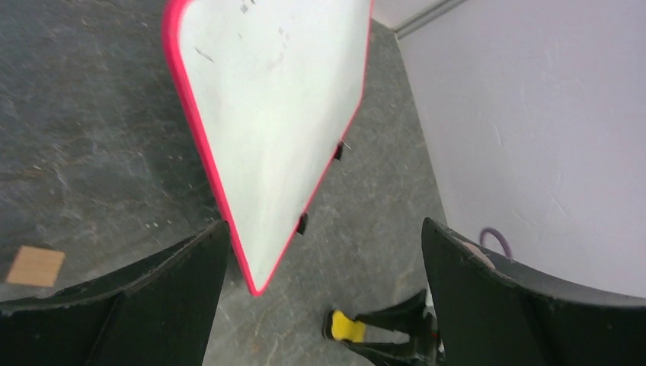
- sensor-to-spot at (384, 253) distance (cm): 60.3
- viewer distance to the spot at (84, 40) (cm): 31.2
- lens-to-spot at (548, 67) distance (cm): 71.7
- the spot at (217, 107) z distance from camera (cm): 19.4
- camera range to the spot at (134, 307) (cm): 7.5
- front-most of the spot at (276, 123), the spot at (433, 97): spot at (276, 123)
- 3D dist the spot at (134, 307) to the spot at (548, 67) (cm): 88.0
